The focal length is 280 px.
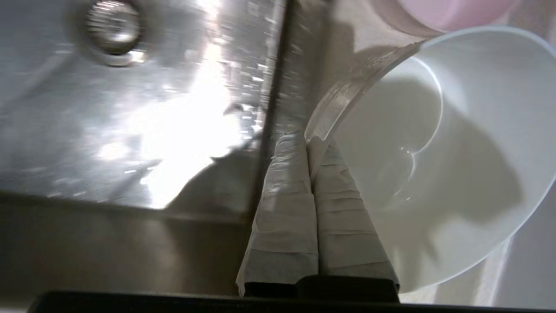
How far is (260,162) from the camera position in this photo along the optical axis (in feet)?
1.473

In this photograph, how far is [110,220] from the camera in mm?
403

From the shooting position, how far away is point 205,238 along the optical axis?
1.345ft

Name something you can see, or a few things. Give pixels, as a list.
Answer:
- bowl (455, 173)

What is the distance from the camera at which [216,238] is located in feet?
1.357

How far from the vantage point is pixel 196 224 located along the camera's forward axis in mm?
433

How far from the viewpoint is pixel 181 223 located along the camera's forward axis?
429 millimetres

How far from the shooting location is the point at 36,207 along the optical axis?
39.7 cm

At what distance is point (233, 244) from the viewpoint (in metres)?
0.409
